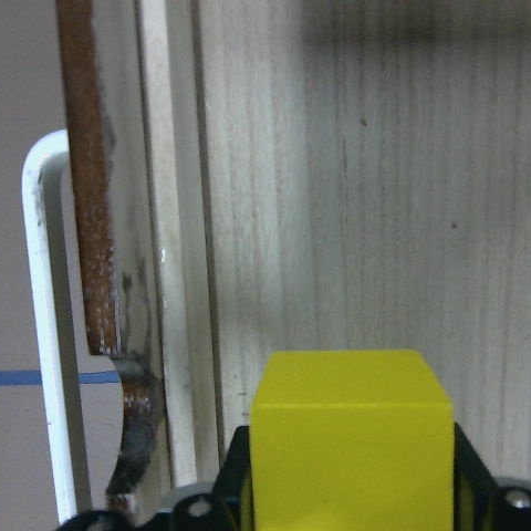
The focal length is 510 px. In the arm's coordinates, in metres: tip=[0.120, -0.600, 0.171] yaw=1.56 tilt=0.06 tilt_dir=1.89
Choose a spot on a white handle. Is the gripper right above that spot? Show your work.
White handle: pixel (43, 333)
Spot straight below the gripper: (345, 451)
Offset right in the image: about -0.101 m
Offset up in the image: about 0.036 m
Image right, in the arm's axes = (cos(yaw), sin(yaw)) = (cos(1.56), sin(1.56)) = (0.011, 1.000)
Image up, in the arm's axes = (-sin(yaw), cos(yaw)) = (-1.000, 0.011)
Move = offset right * image right + offset up * image up = -0.101 * (0.011, 1.000) + 0.036 * (-1.000, 0.011) = (-0.037, -0.101) m
New position = tip + move = (0.120, -0.600) + (-0.037, -0.101) = (0.083, -0.701) m
Length of the move = sqrt((-0.037)^2 + (-0.101)^2) = 0.108 m
Lined up (within 0.02 m)? 0.108 >= 0.02, so no
